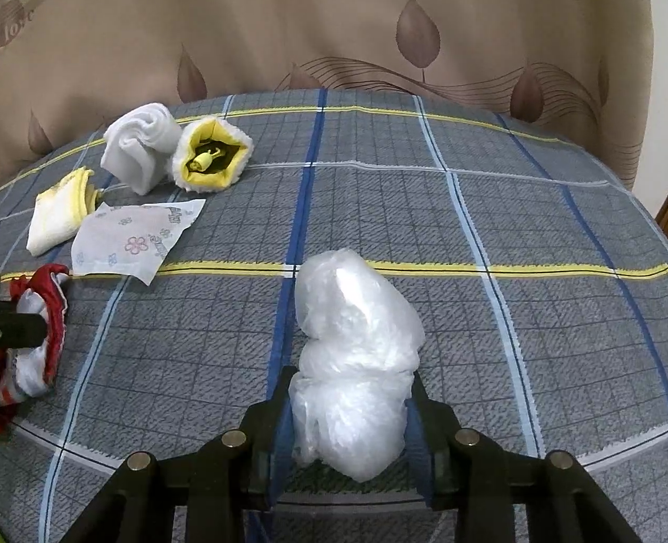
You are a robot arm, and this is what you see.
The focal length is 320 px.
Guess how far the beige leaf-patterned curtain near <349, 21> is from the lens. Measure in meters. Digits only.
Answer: 0.281
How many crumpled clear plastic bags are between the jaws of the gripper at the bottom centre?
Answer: There is one crumpled plastic bag between the jaws.
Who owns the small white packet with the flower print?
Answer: Can't tell from the photo.
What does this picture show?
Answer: A black gripper is around a crumpled translucent plastic bag on a plaid-covered surface, with rolled fabric items and a small printed packet to the left and a patterned curtain behind.
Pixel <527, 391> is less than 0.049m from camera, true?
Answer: no
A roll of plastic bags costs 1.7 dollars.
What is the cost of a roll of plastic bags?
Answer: 1.7 dollars
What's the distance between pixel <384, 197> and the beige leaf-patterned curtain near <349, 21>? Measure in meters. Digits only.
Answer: 0.240
